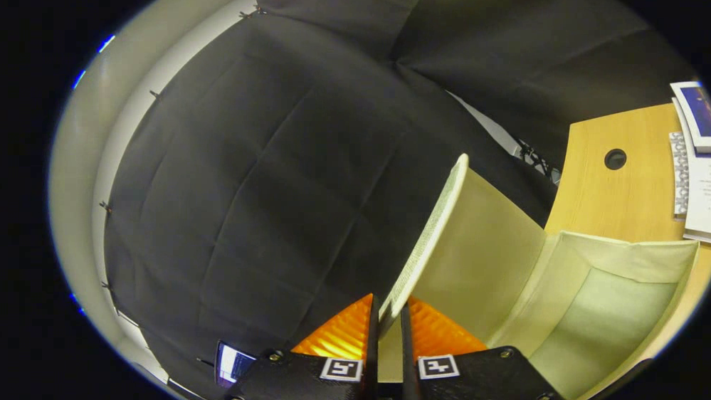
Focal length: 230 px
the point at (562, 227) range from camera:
33.2cm
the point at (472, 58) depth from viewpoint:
47.1cm
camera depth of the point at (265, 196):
68.4cm
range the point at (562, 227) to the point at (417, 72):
70.5cm
